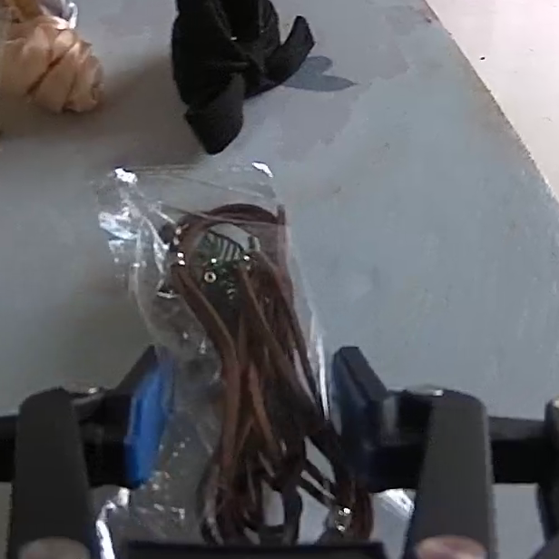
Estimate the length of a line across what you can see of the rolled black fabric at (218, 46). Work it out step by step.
True span ≈ 5.2 cm
Edge pixels: (175, 4), (264, 92)
Apparent span = √((264 − 175)² + (92 − 4)²) = 125 px
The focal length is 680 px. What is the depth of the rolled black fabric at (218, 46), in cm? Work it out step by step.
Depth = focal length × true span / apparent span = 680 × 5.2 / 125 = 28.3 cm
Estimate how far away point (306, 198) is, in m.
0.23
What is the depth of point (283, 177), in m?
0.24
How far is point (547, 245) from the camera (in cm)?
21.0
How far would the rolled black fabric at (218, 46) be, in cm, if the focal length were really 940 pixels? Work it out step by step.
Depth = focal length × true span / apparent span = 940 × 5.2 / 125 = 39.1 cm
